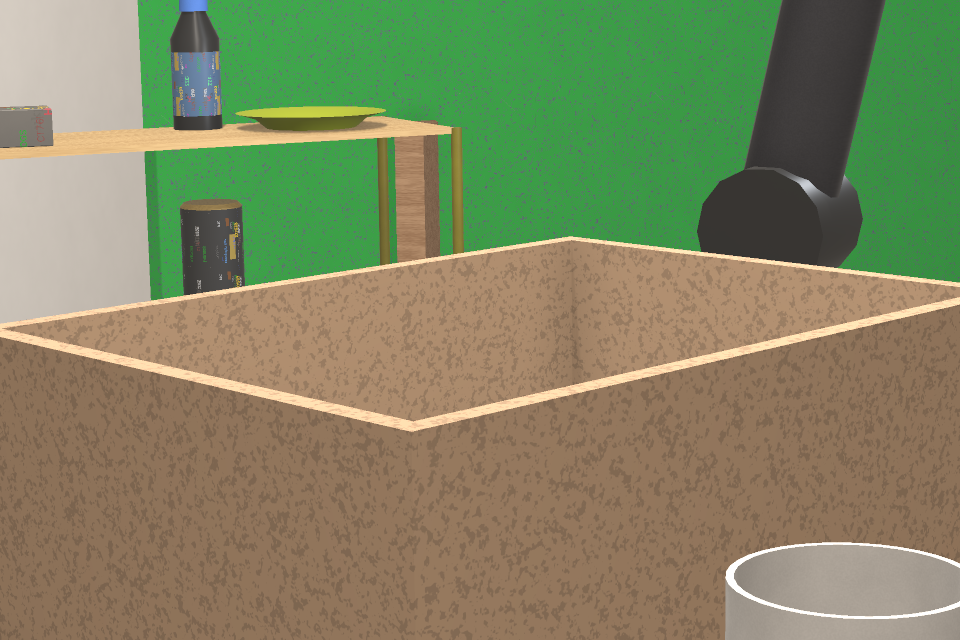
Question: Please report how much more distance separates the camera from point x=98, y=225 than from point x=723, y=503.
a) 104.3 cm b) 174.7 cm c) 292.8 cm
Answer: b)

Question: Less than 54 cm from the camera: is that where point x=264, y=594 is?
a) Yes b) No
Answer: b)

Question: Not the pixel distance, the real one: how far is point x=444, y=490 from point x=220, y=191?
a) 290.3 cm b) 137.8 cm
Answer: a)

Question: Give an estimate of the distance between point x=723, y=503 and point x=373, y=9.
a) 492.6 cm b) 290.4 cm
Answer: b)

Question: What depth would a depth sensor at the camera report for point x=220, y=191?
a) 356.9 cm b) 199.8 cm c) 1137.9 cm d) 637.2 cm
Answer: a)

